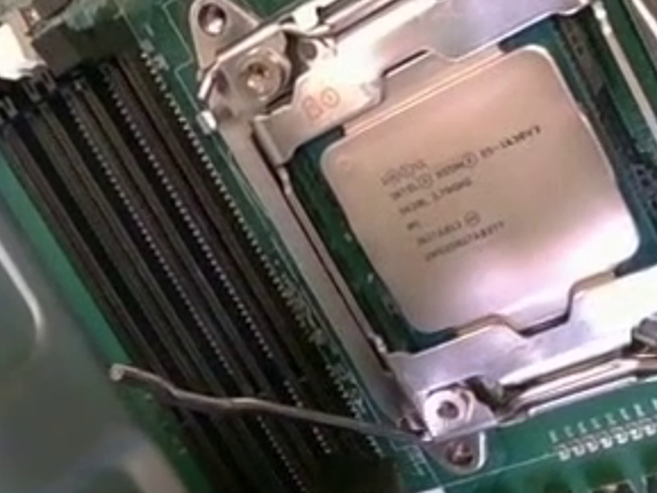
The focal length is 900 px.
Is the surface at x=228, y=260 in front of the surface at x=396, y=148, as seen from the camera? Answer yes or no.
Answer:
No.
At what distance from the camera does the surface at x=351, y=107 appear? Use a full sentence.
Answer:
In camera coordinates, the surface at x=351, y=107 has a depth of 0.149 metres.
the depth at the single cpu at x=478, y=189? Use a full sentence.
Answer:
The single cpu at x=478, y=189 appears at a camera distance of 0.148 metres.
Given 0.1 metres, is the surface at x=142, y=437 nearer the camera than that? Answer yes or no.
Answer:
No.
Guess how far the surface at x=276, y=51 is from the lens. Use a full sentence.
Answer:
Along the camera's viewing axis, the surface at x=276, y=51 is 0.152 metres out.
